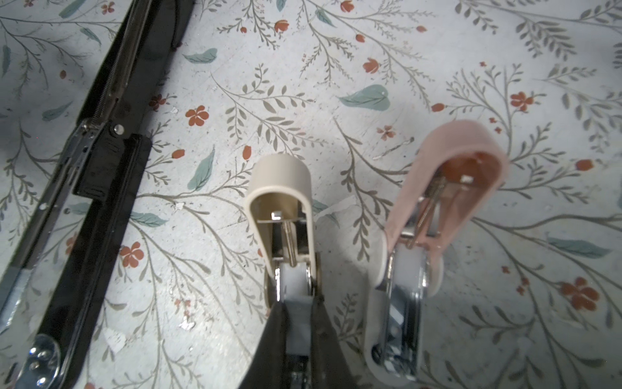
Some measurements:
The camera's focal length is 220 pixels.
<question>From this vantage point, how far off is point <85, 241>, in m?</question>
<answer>Around 0.128 m.</answer>
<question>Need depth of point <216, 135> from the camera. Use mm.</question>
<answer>Around 153 mm.</answer>
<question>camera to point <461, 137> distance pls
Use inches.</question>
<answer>Around 2.6 in.</answer>
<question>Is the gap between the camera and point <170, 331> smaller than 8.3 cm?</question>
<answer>No.</answer>
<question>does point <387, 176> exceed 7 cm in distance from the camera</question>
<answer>Yes.</answer>
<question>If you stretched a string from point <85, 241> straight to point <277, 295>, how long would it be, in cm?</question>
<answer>Around 11.9 cm.</answer>
